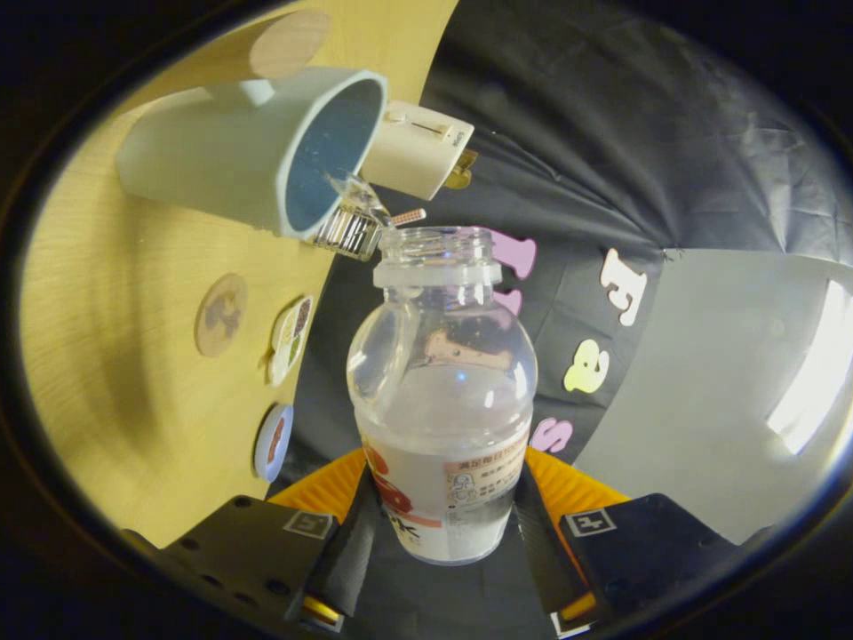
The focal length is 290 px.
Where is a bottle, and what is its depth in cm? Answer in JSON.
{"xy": [441, 352], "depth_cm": 8.4}
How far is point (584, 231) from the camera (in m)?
0.98
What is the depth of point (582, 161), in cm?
74.7
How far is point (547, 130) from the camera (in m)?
0.65
